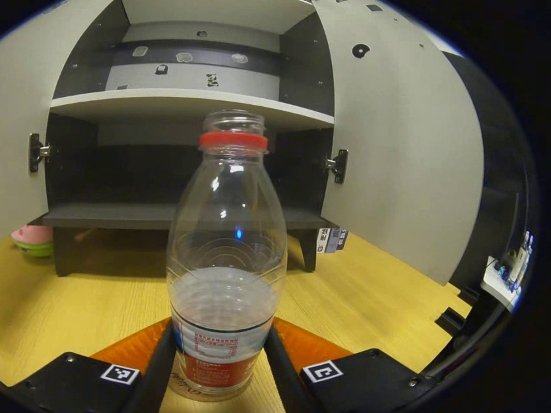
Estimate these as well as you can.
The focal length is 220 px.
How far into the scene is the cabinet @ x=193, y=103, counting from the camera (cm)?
Around 26.3 cm.

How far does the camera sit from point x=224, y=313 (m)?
Maybe 0.075 m.

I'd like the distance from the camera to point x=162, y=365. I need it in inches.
Depth: 2.6 in.

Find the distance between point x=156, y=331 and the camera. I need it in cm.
Approximately 9.3 cm.

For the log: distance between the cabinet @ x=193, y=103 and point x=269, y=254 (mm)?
Estimated: 291 mm.

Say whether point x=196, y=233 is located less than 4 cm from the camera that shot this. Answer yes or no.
No.

